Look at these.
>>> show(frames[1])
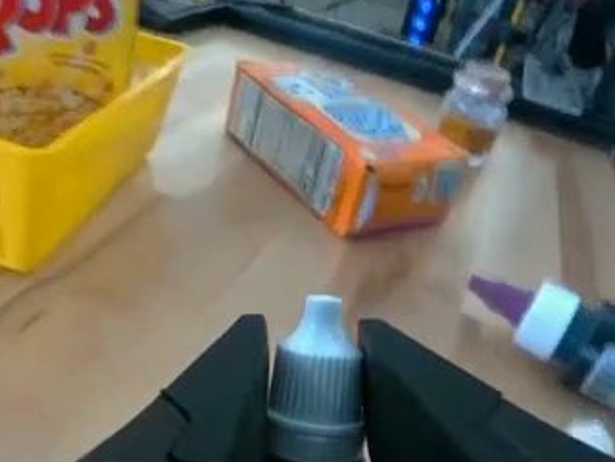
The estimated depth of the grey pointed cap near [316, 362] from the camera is 9.6 cm.
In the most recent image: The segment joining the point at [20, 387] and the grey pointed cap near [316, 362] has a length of 11.9 cm.
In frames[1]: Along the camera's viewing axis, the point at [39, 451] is 15.9 cm out.
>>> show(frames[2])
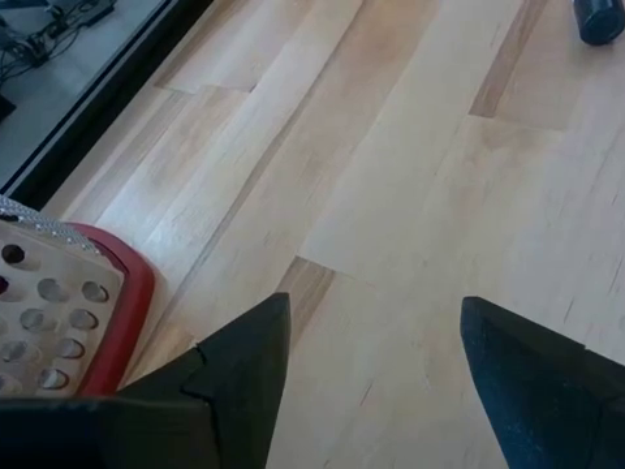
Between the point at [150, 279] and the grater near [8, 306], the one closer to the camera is the grater near [8, 306].
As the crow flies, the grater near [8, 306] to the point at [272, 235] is 10.6 cm.
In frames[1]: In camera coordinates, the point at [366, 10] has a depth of 390.1 cm.
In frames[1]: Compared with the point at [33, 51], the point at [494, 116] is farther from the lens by 17.0 cm.
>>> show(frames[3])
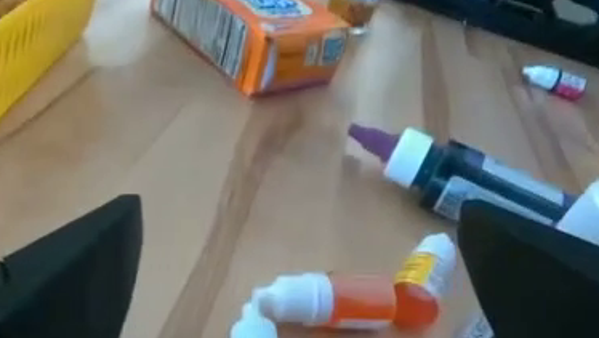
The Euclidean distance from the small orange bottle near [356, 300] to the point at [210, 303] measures 5.0 cm.
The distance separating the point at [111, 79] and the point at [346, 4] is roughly 21.8 cm.
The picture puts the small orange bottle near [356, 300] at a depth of 18.1 cm.
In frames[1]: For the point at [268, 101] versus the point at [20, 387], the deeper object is the point at [268, 101].
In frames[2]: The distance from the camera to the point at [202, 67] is 29.5 cm.
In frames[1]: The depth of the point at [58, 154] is 18.5 cm.
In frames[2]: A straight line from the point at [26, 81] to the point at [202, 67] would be 262.5 cm long.
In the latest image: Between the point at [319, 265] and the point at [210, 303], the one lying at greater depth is the point at [319, 265].
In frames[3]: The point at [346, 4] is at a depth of 41.4 cm.
